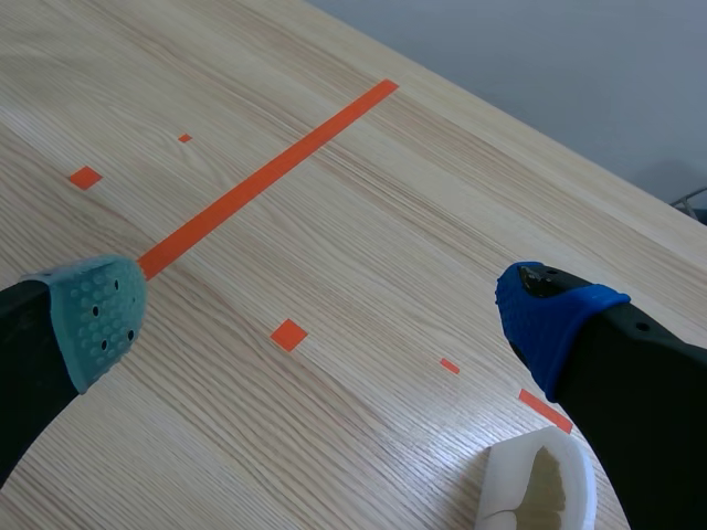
measured depth of the surface at x=158, y=241 - 13 inches
true distance the surface at x=514, y=334 to the surface at x=528, y=17 - 44 inches
distance the surface at x=337, y=94 to the surface at x=180, y=213 - 9 inches
estimated 3D distance, the surface at x=14, y=245 to the surface at x=158, y=241 - 4 inches
the surface at x=337, y=94 depth (from camera) - 19 inches
further back: the surface at x=145, y=157 or the surface at x=14, y=245 - the surface at x=145, y=157
the surface at x=528, y=17/the surface at x=180, y=213 closer to camera - the surface at x=180, y=213
camera depth of the surface at x=514, y=334 - 4 inches
